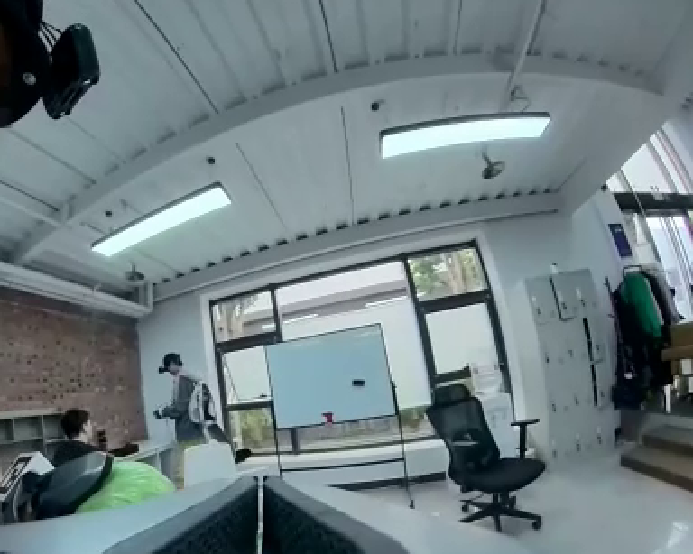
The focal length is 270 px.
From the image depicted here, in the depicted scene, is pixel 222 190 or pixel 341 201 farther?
pixel 341 201

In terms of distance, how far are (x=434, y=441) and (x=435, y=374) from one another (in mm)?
732

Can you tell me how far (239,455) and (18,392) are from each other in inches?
97.33

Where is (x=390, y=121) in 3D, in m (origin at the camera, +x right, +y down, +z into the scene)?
(0.345, -1.076, 1.935)

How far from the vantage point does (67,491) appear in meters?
0.09

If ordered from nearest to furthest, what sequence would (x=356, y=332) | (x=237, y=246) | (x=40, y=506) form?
(x=40, y=506) < (x=356, y=332) < (x=237, y=246)

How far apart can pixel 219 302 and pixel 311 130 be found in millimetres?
2514

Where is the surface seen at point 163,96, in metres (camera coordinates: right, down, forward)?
(-0.891, -1.060, 1.205)

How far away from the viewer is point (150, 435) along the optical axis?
251.0 cm

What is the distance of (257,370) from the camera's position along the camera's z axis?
3134 millimetres

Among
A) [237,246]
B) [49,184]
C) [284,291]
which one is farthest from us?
[284,291]

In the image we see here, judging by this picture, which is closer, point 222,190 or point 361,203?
point 222,190

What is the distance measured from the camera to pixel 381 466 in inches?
97.38

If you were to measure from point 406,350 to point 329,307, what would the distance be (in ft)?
3.39

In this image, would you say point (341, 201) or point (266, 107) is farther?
point (341, 201)

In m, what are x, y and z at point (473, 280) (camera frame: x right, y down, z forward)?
(1.522, 0.002, 3.379)

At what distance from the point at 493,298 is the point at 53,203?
4.33 metres

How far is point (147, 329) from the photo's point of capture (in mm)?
3027

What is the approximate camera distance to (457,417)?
6.653 feet

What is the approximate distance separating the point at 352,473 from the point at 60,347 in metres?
3.43

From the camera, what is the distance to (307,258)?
10.697 feet

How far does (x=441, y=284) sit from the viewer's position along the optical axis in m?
3.38

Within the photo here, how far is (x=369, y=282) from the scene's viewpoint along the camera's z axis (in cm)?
341.8
